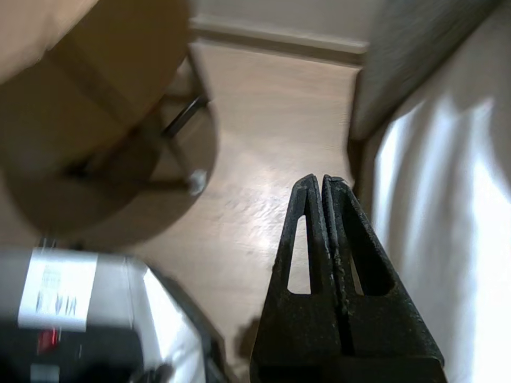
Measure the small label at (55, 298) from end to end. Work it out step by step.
Actual span ≈ 11.5 cm
Endpoints: (50, 327), (64, 250)
Span in the image = √((64 - 50)² + (327 - 250)²) = 78 px
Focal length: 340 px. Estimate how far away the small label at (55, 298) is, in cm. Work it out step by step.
Distance = focal length × actual span / span in the image = 340 × 11.5 / 78 = 50.1 cm
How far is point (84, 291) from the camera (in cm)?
51.8
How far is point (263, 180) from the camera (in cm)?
82.0
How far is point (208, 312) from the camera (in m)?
0.743
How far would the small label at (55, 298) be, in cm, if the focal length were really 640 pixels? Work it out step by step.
Distance = focal length × actual span / span in the image = 640 × 11.5 / 78 = 94.4 cm
